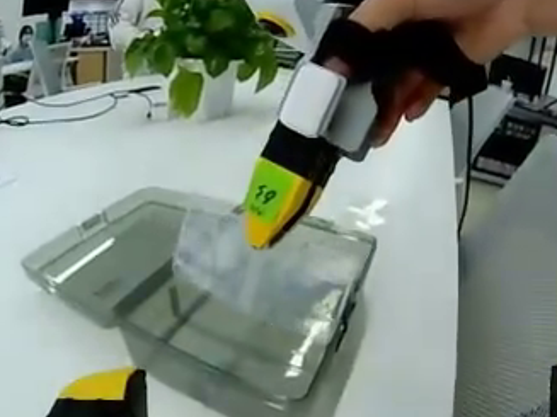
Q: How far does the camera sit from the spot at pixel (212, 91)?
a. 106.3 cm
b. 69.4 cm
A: b. 69.4 cm
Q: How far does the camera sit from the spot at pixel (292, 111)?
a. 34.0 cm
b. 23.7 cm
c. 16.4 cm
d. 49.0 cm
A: c. 16.4 cm
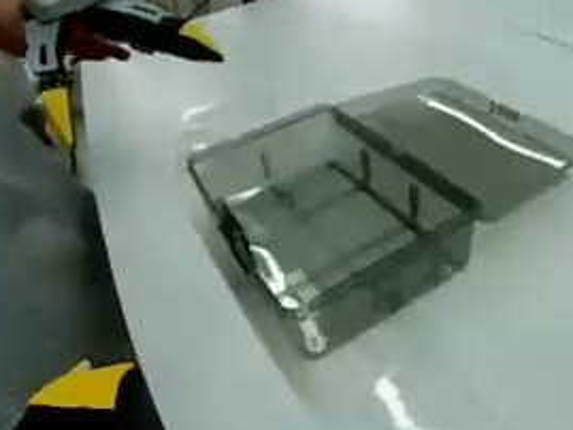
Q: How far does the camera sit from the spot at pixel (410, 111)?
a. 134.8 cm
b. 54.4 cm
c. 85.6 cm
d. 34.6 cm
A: d. 34.6 cm
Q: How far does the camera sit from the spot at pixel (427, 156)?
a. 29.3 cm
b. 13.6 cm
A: a. 29.3 cm
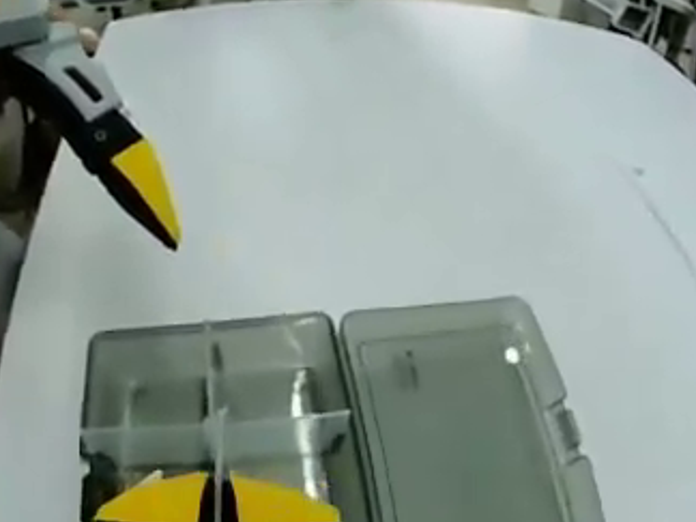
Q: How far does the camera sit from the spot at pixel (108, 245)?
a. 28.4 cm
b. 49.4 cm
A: a. 28.4 cm
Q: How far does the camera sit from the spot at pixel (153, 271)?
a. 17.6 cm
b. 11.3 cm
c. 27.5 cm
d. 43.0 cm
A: c. 27.5 cm
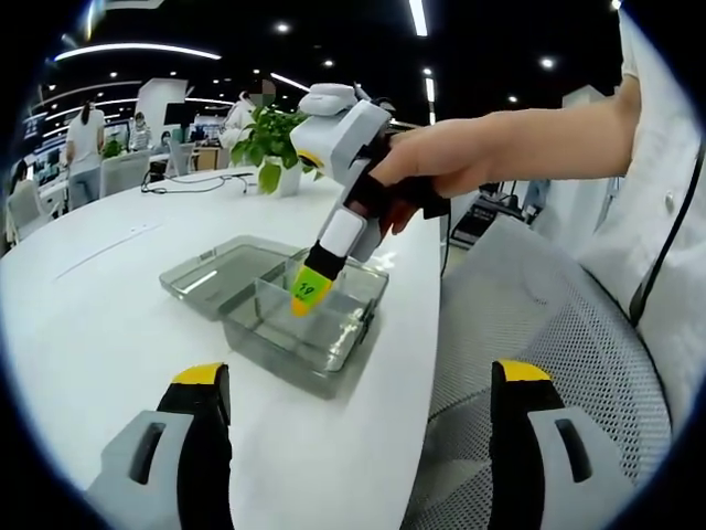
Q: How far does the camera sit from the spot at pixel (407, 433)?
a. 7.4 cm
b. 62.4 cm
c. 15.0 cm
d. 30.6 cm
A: c. 15.0 cm
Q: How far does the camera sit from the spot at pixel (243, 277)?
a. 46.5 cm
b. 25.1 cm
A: b. 25.1 cm
